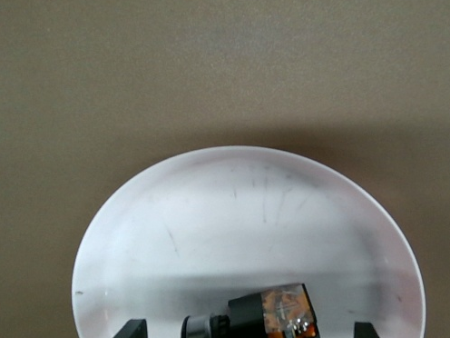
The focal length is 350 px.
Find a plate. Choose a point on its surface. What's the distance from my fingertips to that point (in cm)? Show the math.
Where the fingertips would meet: pixel (254, 330), depth: about 16.4 cm
Plate: pixel (215, 225), depth: about 18.9 cm
Ahead = object depth - fingertip depth = 18.9 - 16.4 = 2.5 cm
Right of the fingertips: about -2.2 cm
Down from the fingertips: about -4.7 cm
Distance = sqrt(ahead^2 + right^2 + down^2) = sqrt(2.5^2 + (-2.2)^2 + (-4.7)^2) = 5.8 cm
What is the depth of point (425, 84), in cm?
16.6
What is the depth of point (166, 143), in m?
0.181
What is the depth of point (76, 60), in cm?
17.3
